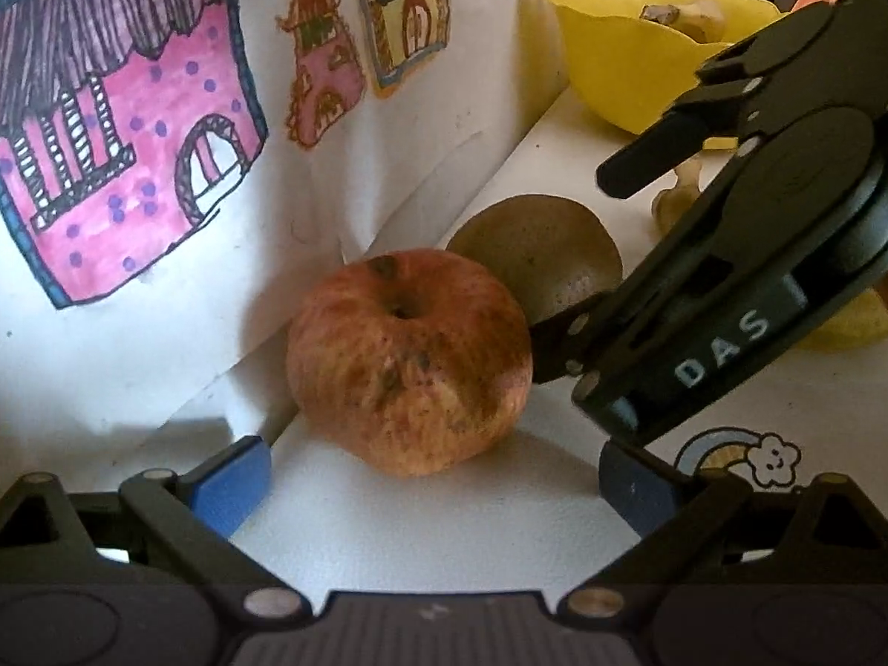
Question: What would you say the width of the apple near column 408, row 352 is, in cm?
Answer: That'd be about 6.4 centimetres.

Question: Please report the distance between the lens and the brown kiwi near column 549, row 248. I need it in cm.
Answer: I'd say 18.0 centimetres.

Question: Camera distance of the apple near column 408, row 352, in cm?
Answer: Depth: 12.8 centimetres.

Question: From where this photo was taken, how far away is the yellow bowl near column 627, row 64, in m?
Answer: Its depth is about 0.300 metres.

